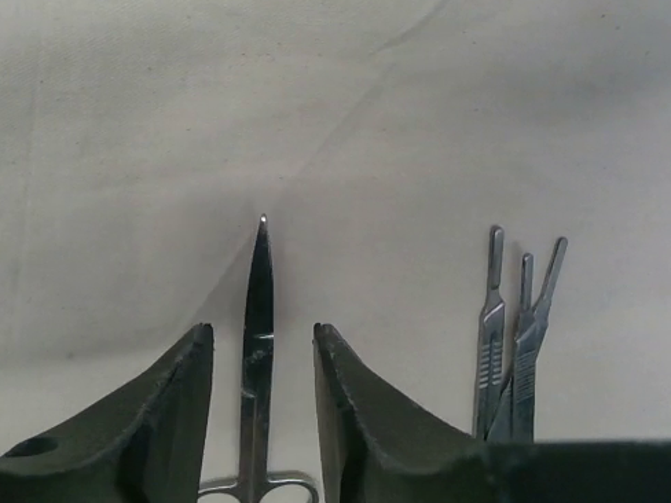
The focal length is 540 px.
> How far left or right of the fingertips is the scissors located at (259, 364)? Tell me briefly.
0.3 cm to the left or so.
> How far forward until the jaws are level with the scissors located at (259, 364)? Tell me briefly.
Still 1.0 cm.
